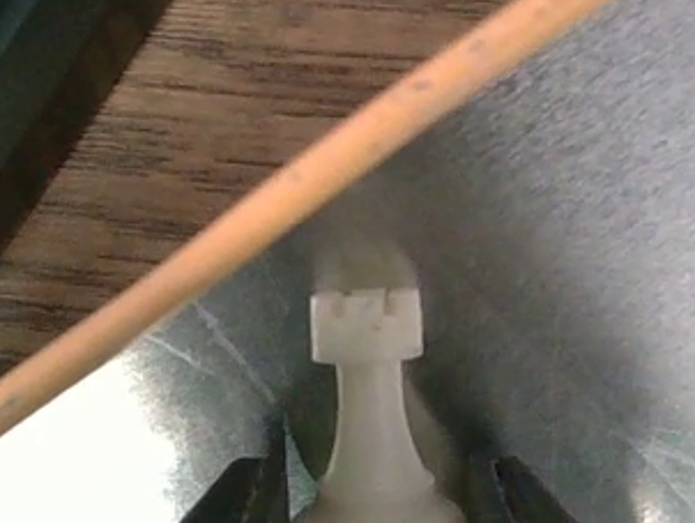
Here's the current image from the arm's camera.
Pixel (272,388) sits 102 millimetres from the camera.
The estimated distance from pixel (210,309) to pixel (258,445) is 16 millimetres.
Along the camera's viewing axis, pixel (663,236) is 97 millimetres out.
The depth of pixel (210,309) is 100 millimetres.
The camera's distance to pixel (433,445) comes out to 103 millimetres.
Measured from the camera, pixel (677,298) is 98 millimetres away.
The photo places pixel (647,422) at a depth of 100 millimetres.
